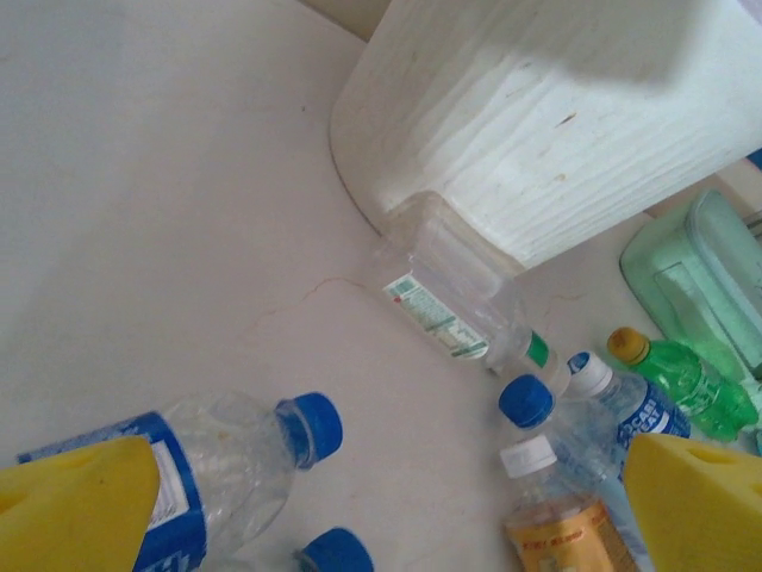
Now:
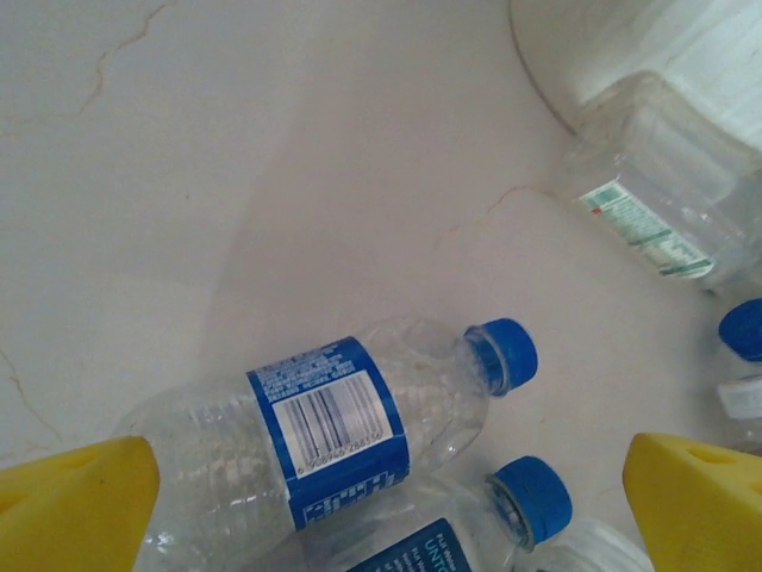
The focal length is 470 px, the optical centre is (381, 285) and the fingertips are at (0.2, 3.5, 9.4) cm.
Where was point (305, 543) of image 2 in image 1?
out of view
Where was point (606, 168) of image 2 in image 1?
[402, 263]
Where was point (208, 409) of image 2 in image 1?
out of view
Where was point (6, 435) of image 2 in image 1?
out of view
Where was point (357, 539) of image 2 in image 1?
out of view
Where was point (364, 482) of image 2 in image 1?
[153, 566]
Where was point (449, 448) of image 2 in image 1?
[252, 523]
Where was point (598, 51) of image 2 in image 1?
[395, 172]
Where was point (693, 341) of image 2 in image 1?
[480, 413]
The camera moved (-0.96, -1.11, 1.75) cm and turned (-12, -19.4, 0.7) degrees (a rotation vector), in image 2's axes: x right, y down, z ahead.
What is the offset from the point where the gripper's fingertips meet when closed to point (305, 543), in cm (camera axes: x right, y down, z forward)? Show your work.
In image 1: out of view, so can't triangulate
Depth by eye: about 16.1 cm
Right of the camera: about -2.6 cm
Down from the camera: about 9.0 cm
From the fingertips = (right, down, depth) - fingertips = (-2.6, 9.0, 16.1) - (0.2, 3.5, 9.4) = (-2.8, 5.5, 6.7) cm
Would closing now pinch that exact spot? no
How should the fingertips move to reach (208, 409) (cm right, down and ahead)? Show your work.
In image 1: out of view, so can't triangulate
Depth by eye: about 14.5 cm
Right of the camera = (x - centre x) * depth / focal length = (208 - 381) * 14.5 / 470 = -5.3 cm
Down from the camera = (y - centre y) * depth / focal length = (409 - 285) * 14.5 / 470 = 3.8 cm
From the fingertips = (right, down, depth) - fingertips = (-5.3, 3.8, 14.5) - (0.2, 3.5, 9.4) = (-5.5, 0.3, 5.1) cm
Would closing now pinch that exact spot? no
